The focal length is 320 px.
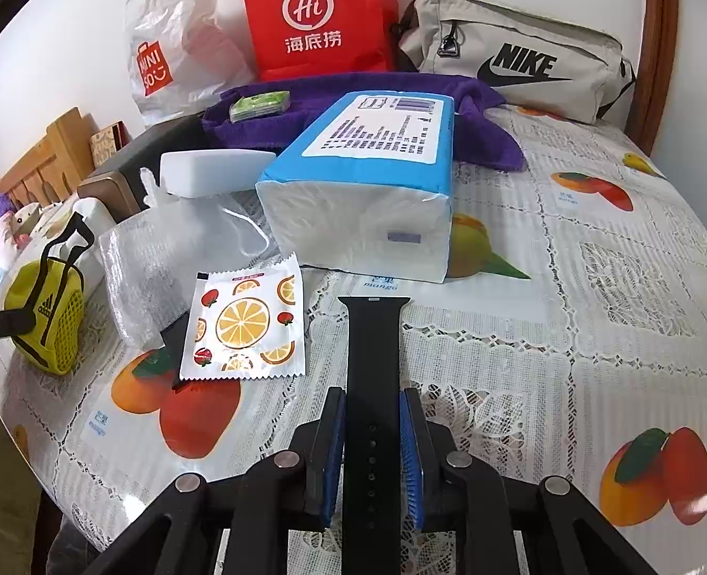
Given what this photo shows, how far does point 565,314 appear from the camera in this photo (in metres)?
0.140

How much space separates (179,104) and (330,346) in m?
0.565

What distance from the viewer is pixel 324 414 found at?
9.8cm

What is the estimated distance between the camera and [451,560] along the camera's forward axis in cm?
8.0

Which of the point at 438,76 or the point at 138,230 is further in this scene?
the point at 438,76

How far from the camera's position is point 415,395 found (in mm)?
109

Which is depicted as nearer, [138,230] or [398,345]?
[398,345]

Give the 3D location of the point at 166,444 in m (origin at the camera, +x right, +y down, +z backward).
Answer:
(-0.087, 0.068, -0.117)

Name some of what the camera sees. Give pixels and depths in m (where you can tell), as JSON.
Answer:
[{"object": "purple towel", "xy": [318, 90], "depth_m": 0.412}, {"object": "blue tissue pack", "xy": [371, 182], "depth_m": 0.128}, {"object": "white block", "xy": [213, 172], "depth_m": 0.180}, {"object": "black watch strap", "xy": [371, 378], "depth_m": 0.125}, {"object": "orange-print sachet", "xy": [244, 325], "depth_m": 0.149}, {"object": "clear plastic bag", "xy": [166, 262]}]

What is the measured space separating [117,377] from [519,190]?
29.9 cm

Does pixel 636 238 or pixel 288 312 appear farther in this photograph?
pixel 636 238

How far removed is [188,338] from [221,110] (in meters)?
0.374

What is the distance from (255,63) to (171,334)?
1.814 feet

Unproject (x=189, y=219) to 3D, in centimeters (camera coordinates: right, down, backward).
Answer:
(-10.4, -4.4, -18.4)

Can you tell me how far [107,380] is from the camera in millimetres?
141

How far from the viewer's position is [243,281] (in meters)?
0.164

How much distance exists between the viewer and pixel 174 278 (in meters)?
0.172

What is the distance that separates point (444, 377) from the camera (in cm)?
12.8
